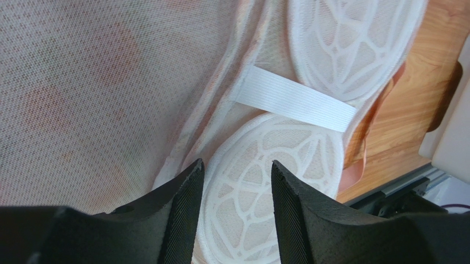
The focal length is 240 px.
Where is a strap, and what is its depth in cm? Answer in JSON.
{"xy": [271, 94], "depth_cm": 15.0}
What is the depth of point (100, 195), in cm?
13.5
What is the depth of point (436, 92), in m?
0.358
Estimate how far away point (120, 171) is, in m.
0.136
